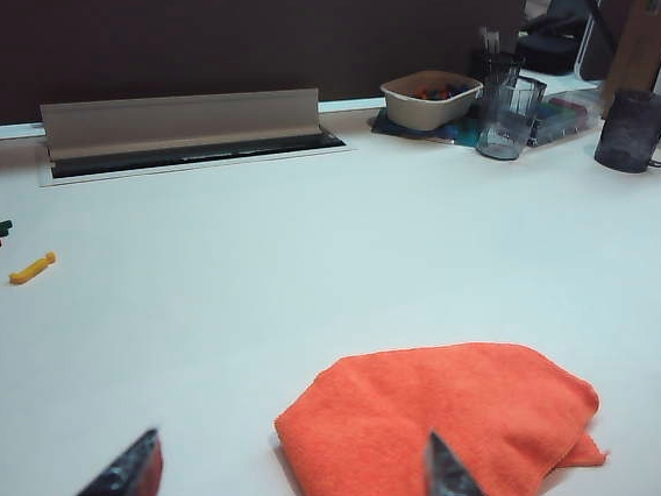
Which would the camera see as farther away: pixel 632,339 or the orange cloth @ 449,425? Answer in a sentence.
Pixel 632,339 sits farther back.
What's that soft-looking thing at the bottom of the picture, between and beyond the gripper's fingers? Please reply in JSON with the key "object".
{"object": "orange cloth"}
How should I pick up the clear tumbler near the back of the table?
Gently, gripping around its sides
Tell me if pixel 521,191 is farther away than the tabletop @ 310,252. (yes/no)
Yes.
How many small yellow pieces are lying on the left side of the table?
There is one small yellow piece on the left side of the table.
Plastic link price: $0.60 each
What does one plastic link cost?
$0.60 each
